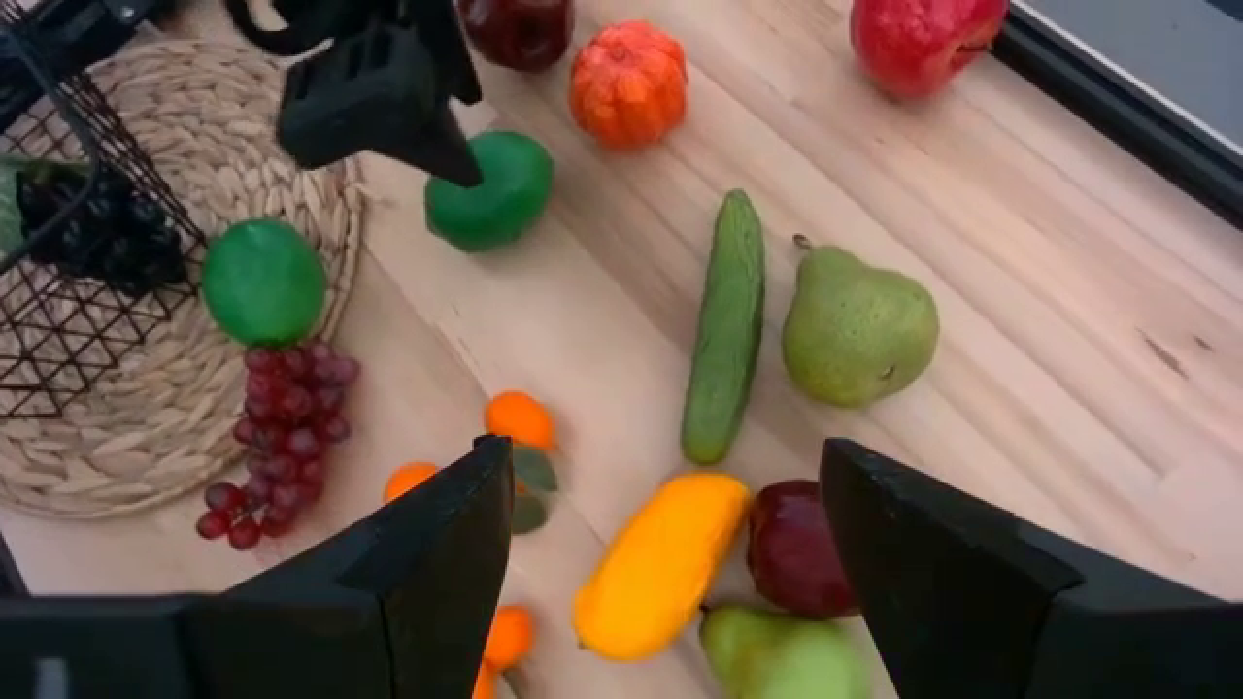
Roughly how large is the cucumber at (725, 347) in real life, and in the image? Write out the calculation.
True size: about 15.8 cm
Endpoints: (706, 465), (750, 203)
Size in pixels = sqrt((750 - 706)^2 + (465 - 203)^2) = 266 px
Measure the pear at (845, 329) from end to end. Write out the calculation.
True size: about 7.6 cm
Endpoints: (788, 311), (933, 357)
Size in pixels = sqrt((933 - 788)^2 + (357 - 311)^2) = 152 px
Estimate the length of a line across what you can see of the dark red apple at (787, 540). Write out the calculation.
True size: about 6.5 cm
Endpoints: (770, 486), (813, 618)
Size in pixels = sqrt((813 - 770)^2 + (618 - 486)^2) = 139 px
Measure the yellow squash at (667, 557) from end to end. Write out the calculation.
True size: about 11.3 cm
Endpoints: (601, 655), (724, 474)
Size in pixels = sqrt((724 - 601)^2 + (655 - 474)^2) = 219 px
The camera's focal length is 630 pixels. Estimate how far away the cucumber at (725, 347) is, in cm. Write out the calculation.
Distance = focal length * true size / size in pixels = 630 * 15.8 / 266 = 37.4 cm
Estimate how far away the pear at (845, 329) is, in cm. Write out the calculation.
Distance = focal length * true size / size in pixels = 630 * 7.6 / 152 = 31.5 cm
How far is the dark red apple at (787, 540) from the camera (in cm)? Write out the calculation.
Distance = focal length * true size / size in pixels = 630 * 6.5 / 139 = 29.5 cm
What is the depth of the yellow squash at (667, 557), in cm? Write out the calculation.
Distance = focal length * true size / size in pixels = 630 * 11.3 / 219 = 32.5 cm
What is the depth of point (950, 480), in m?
0.349
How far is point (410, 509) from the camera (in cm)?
7.6
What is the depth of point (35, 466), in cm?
43.9
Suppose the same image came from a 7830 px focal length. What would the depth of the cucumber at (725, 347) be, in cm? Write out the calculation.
Distance = focal length * true size / size in pixels = 7830 * 15.8 / 266 = 465.1 cm
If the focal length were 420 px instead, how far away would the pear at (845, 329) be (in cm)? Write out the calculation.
Distance = focal length * true size / size in pixels = 420 * 7.6 / 152 = 21.0 cm
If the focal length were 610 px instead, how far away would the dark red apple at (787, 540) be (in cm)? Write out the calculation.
Distance = focal length * true size / size in pixels = 610 * 6.5 / 139 = 28.5 cm
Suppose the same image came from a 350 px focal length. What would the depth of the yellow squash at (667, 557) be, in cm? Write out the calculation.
Distance = focal length * true size / size in pixels = 350 * 11.3 / 219 = 18.1 cm
